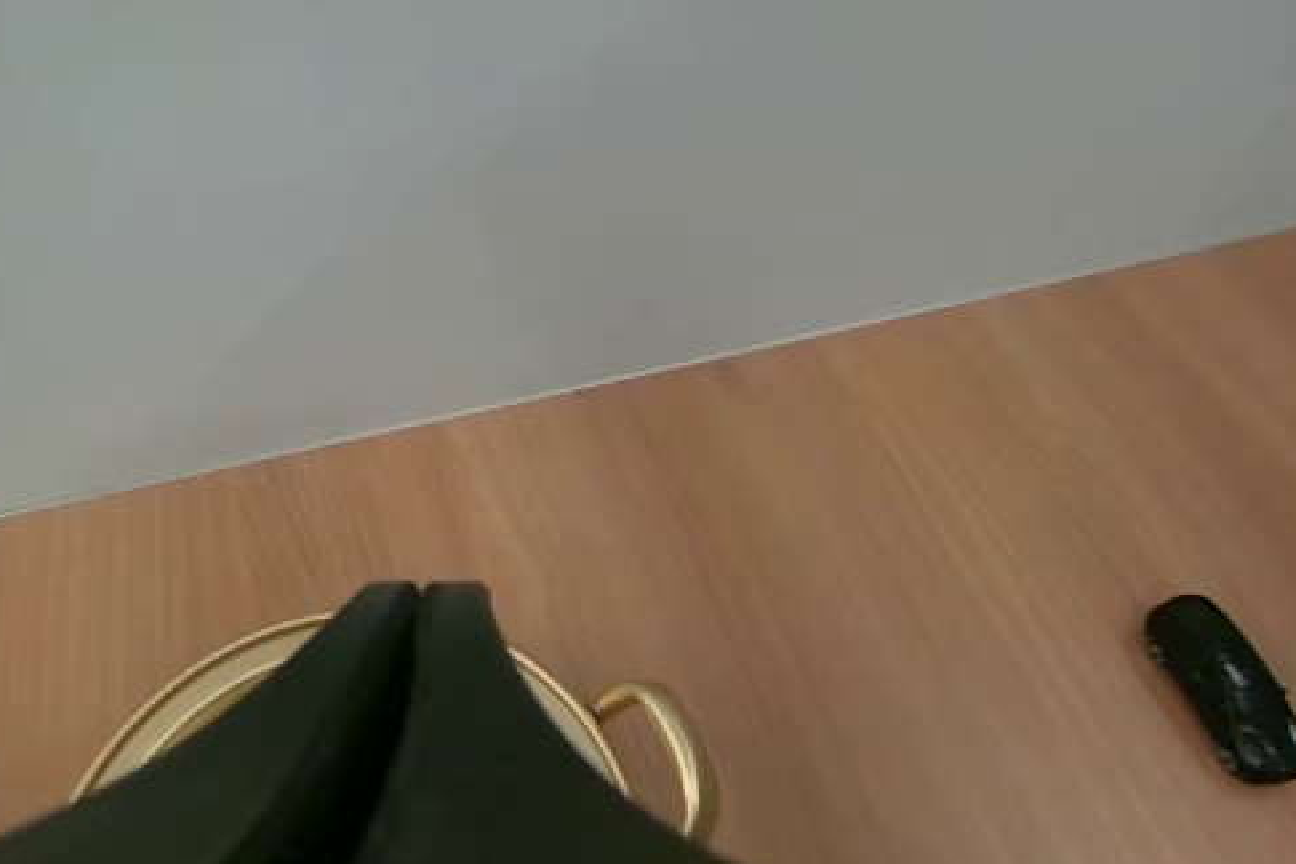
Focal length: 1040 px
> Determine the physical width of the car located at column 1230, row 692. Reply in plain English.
Around 0.03 m, I'd say.
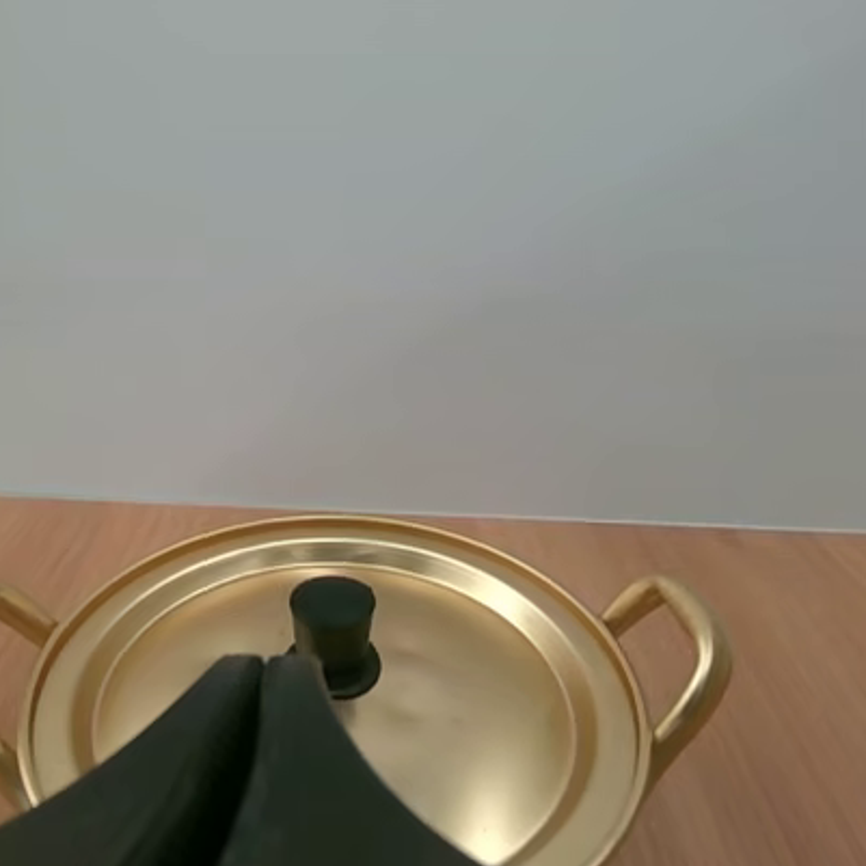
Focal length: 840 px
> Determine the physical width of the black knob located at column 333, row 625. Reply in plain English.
Around 0.02 m, I'd say.
